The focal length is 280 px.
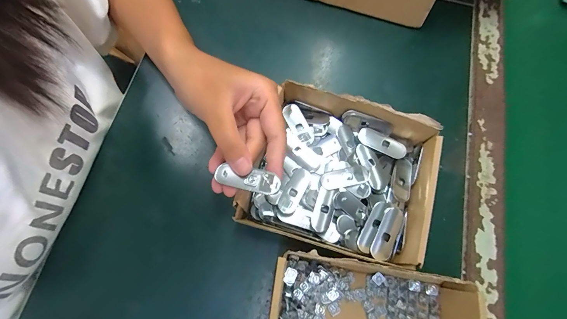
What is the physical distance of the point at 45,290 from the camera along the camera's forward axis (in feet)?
0.897

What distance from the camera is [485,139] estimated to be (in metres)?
0.325

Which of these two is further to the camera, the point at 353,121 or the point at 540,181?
the point at 540,181

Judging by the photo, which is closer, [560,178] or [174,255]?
[174,255]

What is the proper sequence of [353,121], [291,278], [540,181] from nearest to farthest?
1. [291,278]
2. [353,121]
3. [540,181]

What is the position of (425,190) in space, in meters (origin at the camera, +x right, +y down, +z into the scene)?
(0.131, 0.028, 0.259)

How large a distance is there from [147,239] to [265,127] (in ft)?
0.638

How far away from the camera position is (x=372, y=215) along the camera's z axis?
0.268m

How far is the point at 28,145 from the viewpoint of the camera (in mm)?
226

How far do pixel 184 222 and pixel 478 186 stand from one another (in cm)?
32.7

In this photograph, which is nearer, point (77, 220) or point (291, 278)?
point (291, 278)

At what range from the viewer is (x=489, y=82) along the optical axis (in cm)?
35.1

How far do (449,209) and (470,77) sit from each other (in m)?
0.174

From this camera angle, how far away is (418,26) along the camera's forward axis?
0.366 metres

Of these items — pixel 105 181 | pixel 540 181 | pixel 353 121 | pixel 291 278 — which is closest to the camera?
pixel 291 278

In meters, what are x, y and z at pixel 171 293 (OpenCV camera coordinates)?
(-0.114, 0.135, 0.283)

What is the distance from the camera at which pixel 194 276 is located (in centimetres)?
29.0

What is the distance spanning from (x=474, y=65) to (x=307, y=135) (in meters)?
0.254

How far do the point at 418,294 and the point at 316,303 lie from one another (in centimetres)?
9.9

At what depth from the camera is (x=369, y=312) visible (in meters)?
0.262

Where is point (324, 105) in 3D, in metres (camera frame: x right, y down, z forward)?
(0.042, -0.056, 0.292)

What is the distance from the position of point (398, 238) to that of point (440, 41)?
10.72 inches

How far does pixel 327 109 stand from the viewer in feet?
0.969
